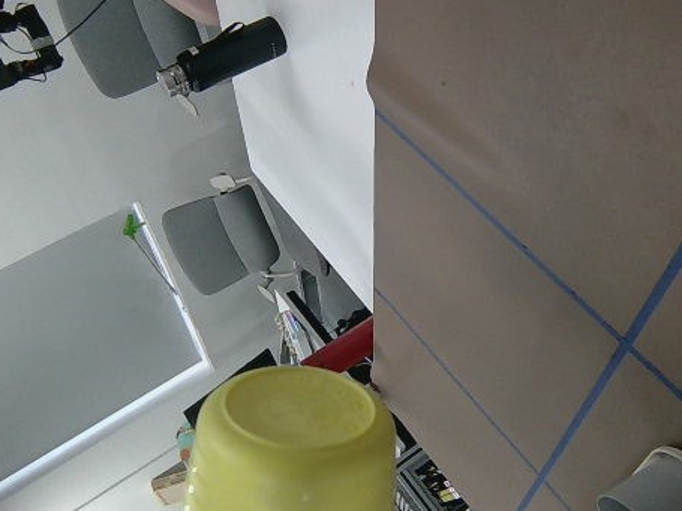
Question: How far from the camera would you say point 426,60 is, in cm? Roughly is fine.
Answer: 69cm

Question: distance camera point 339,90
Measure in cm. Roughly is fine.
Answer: 116cm

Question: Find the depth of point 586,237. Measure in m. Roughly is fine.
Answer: 0.62m

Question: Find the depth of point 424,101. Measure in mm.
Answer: 735mm

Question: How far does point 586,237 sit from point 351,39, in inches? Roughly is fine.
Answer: 22in

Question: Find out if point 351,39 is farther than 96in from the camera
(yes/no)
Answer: no

